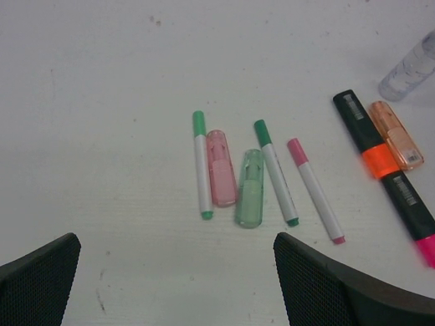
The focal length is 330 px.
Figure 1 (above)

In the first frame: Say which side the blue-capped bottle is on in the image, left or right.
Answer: right
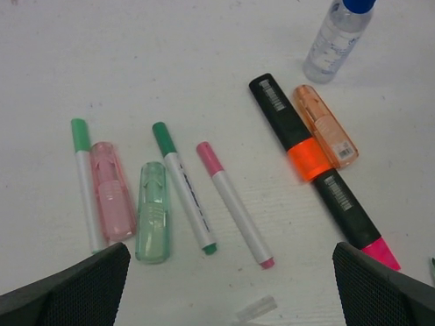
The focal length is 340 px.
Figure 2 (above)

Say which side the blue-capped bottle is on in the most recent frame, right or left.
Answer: right
